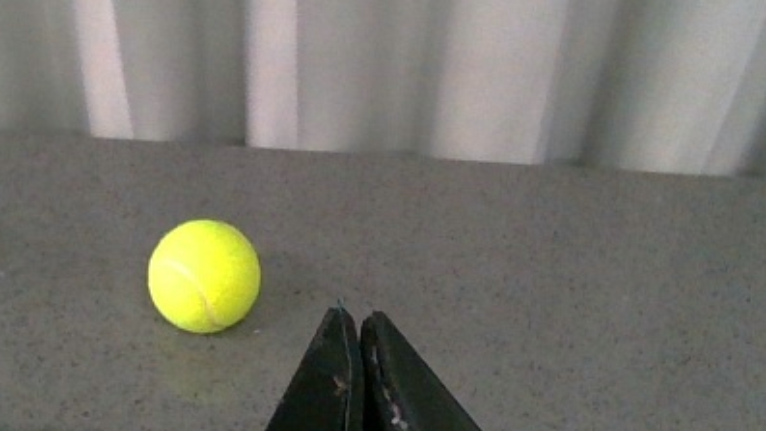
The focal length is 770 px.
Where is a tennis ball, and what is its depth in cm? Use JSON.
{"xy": [205, 265], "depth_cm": 44.6}
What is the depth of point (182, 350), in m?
0.465
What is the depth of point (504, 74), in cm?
61.6
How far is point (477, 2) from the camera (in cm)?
58.9
